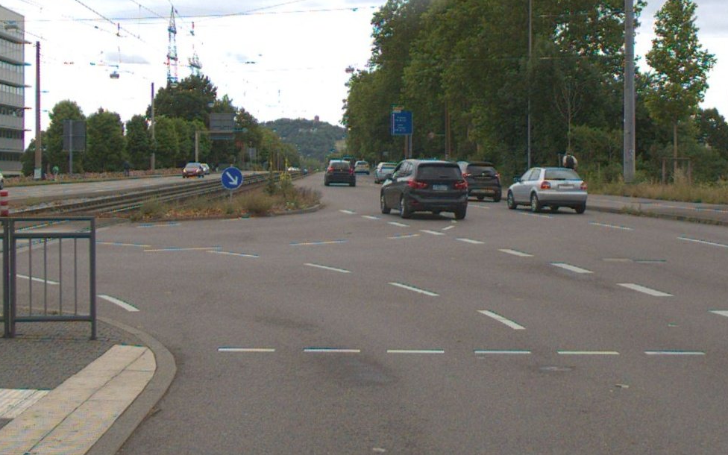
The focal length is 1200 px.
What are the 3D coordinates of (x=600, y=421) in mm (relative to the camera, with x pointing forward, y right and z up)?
(7556, 1475, -1152)

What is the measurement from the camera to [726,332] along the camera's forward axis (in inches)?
458

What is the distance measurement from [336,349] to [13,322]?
282cm

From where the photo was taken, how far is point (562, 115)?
62.6 m

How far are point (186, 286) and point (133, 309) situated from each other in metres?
2.67

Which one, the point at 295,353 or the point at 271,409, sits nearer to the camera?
the point at 271,409

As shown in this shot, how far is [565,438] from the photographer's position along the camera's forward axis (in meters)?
7.12

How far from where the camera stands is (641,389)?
343 inches

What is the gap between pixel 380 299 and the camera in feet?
46.6

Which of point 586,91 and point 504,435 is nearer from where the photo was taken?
point 504,435

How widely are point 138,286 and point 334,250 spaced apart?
651cm

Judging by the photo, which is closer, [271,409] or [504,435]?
[504,435]

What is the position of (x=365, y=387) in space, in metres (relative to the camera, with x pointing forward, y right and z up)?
(8.73, 0.01, -1.09)

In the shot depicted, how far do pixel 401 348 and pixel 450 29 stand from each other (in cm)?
6189

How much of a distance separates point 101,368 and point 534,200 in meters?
30.9

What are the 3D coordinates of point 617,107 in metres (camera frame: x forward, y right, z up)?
(61.95, 13.13, 5.92)

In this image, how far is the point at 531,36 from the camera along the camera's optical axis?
66065mm

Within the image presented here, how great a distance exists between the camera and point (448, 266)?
61.3 ft

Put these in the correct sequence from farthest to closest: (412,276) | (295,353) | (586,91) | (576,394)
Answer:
(586,91)
(412,276)
(295,353)
(576,394)

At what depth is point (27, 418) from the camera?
737cm

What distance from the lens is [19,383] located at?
847cm

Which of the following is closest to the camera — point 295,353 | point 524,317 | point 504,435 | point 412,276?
point 504,435

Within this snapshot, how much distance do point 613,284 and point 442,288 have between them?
7.86ft
